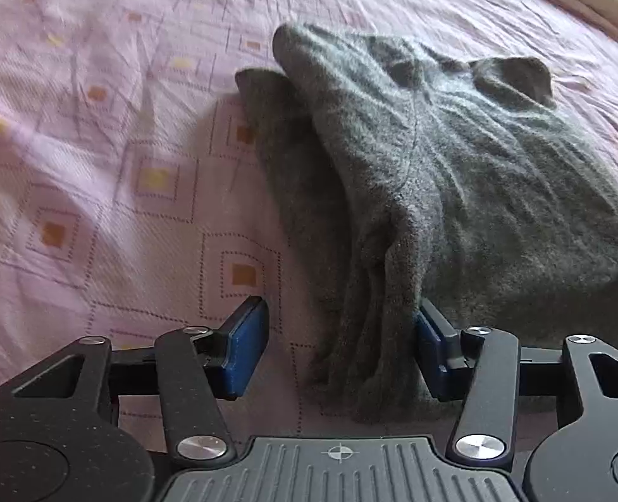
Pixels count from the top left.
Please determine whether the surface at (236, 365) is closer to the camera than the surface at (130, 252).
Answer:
Yes.
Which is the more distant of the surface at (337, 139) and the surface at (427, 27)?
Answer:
The surface at (427, 27).
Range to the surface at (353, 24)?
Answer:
Approximately 13.3 inches.
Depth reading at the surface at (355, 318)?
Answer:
Approximately 5.6 inches.
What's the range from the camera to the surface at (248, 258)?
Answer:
Approximately 6.9 inches.
